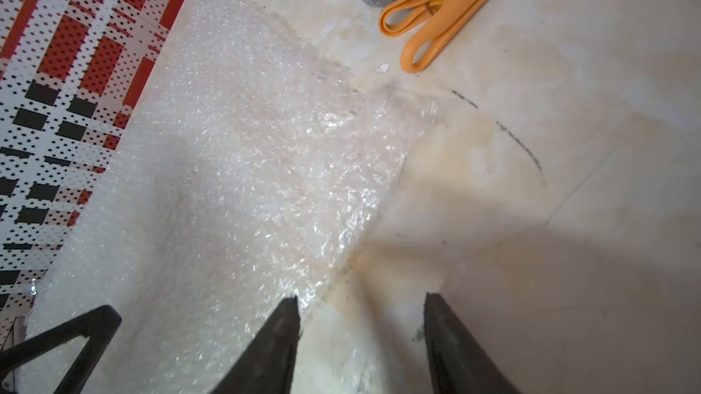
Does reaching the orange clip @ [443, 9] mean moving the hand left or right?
right
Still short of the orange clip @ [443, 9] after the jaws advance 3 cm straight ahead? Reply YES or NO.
YES
